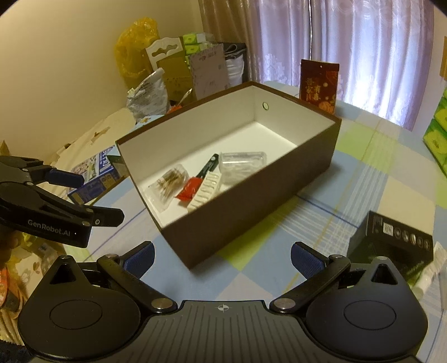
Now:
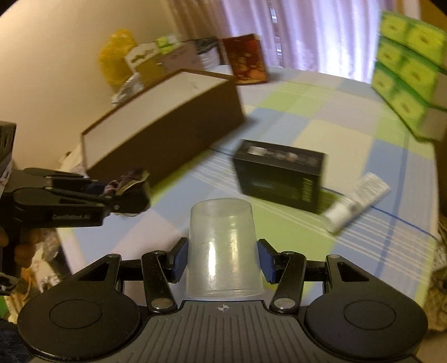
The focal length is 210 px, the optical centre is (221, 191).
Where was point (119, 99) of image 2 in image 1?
[137, 95]
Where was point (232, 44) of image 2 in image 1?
[313, 68]
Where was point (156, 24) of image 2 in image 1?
[182, 20]
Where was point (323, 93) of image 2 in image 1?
[389, 144]
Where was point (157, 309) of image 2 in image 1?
on the gripper
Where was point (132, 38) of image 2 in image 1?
[156, 30]
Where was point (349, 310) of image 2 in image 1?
on the gripper
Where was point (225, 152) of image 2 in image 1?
[318, 205]
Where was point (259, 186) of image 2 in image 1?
hidden
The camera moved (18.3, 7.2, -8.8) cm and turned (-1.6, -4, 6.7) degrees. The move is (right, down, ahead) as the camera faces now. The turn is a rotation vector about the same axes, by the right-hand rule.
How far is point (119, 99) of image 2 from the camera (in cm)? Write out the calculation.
Match in image 1: (137, 95)
Lens distortion: too large to triangulate
Depth by eye: about 110.7 cm
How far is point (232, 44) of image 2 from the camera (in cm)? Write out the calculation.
Match in image 1: (313, 68)
Lens distortion: too large to triangulate
Depth by eye: about 47.1 cm
